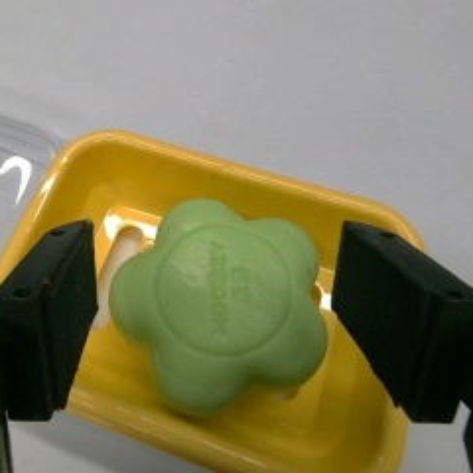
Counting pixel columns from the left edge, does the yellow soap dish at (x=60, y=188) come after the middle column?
no

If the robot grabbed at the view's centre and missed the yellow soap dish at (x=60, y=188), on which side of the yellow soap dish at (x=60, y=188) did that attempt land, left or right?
right

